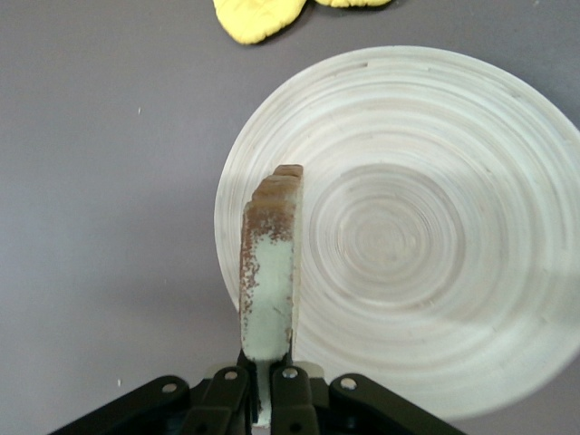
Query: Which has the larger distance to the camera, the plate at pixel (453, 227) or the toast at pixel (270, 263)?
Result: the plate
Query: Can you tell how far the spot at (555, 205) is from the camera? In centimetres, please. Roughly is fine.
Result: 23 centimetres
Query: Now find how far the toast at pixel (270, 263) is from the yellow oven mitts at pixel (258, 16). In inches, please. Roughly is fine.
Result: 11 inches
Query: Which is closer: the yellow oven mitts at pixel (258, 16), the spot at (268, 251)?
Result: the spot at (268, 251)
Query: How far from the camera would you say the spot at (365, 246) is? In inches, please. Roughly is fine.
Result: 12 inches
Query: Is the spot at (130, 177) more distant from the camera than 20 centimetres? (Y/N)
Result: Y
